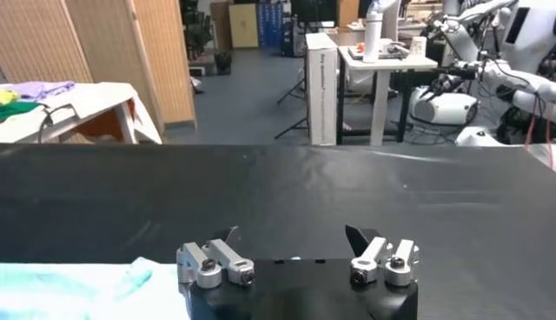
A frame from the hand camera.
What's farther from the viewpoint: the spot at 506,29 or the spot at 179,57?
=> The spot at 179,57 lies farther out.
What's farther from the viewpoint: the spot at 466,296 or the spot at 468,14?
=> The spot at 468,14 lies farther out.
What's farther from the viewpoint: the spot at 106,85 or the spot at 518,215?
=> The spot at 106,85 lies farther out.
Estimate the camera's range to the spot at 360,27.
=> Estimated at 341 centimetres.
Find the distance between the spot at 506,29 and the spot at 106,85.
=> Estimated: 201 centimetres.
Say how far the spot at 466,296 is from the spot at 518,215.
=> It's about 18 centimetres.
